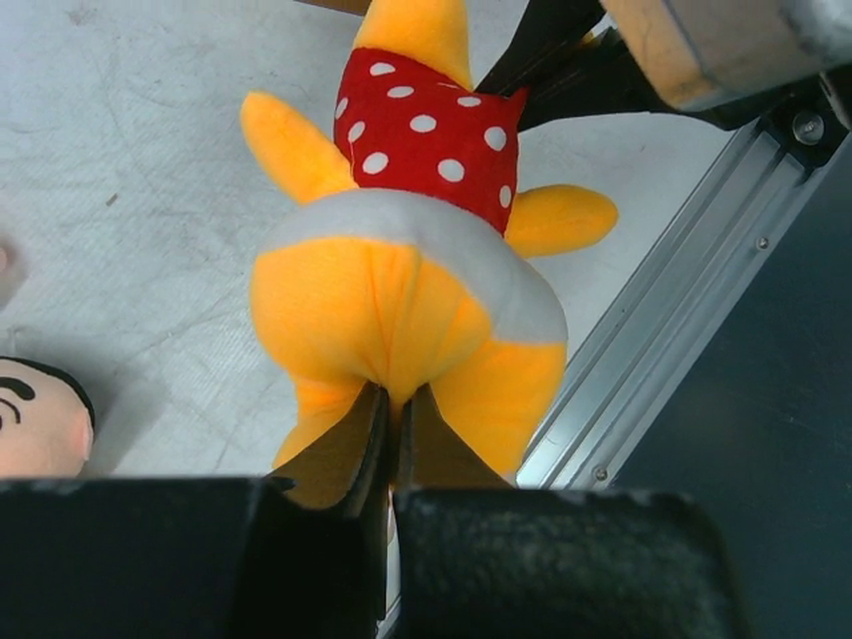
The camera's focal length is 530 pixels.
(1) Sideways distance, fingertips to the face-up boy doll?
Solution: 21.1 cm left
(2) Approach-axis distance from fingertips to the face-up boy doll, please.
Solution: About 6.6 cm
